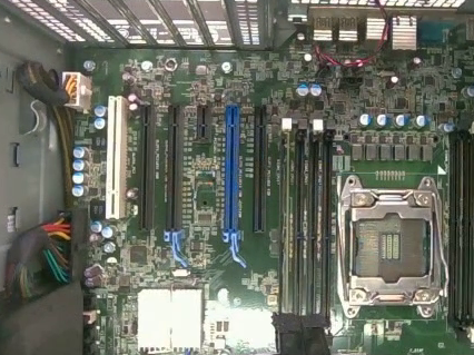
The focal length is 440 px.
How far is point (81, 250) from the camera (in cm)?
30.5
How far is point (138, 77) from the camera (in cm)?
32.3
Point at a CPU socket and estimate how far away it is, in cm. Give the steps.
Location: (392, 257)
Edge pixels: (389, 189), (393, 304)
Apparent size = √((393 - 389)² + (304 - 189)²) = 115 px
True size ≈ 8.3 cm
Depth = focal length × true size / apparent size = 440 × 8.3 / 115 = 31.8 cm
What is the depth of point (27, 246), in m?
0.254
